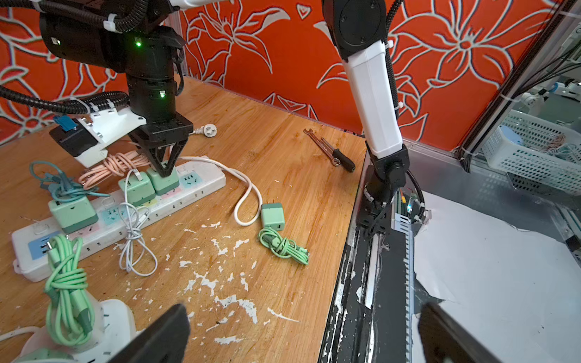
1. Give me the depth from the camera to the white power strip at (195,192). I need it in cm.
46.5
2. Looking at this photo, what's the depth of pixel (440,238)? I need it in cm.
49.0
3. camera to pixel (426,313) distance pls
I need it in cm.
8.7
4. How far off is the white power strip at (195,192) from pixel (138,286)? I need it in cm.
16.7
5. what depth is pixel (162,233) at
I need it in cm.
42.5
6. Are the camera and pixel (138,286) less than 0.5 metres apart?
Yep.
